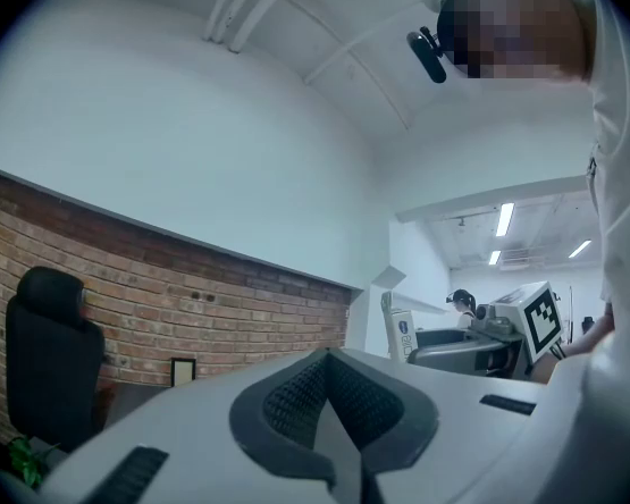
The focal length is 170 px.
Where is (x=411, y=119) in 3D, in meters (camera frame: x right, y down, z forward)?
(1.129, -1.613, 1.598)

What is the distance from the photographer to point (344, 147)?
1.486 metres

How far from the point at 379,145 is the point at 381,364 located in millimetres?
2403

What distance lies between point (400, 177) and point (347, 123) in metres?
0.842

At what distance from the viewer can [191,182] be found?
644 millimetres

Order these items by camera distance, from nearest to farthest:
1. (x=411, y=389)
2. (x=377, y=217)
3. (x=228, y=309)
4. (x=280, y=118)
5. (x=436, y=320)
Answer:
(x=411, y=389) → (x=228, y=309) → (x=280, y=118) → (x=377, y=217) → (x=436, y=320)

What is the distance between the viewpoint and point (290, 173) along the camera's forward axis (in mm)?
1017

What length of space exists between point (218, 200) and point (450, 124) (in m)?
2.183

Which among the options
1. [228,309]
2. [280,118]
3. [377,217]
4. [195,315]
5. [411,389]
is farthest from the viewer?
[377,217]

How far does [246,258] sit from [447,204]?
1.576 meters

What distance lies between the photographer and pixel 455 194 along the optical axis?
3.634ft

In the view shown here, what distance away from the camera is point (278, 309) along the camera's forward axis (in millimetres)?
989

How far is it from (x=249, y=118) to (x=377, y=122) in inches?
58.78

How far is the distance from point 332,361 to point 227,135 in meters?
1.077

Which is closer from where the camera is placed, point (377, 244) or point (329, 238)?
point (329, 238)

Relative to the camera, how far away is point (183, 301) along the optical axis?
0.664 meters

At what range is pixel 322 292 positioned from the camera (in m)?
1.251

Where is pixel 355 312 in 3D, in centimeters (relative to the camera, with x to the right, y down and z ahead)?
(34.3, 51.4, 136.2)

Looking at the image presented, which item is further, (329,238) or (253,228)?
(329,238)

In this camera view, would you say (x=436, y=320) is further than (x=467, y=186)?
Yes

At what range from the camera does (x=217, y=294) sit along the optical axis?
2.551 ft

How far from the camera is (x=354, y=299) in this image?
4.631 ft

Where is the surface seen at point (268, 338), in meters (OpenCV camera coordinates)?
(-0.275, 0.502, 0.909)
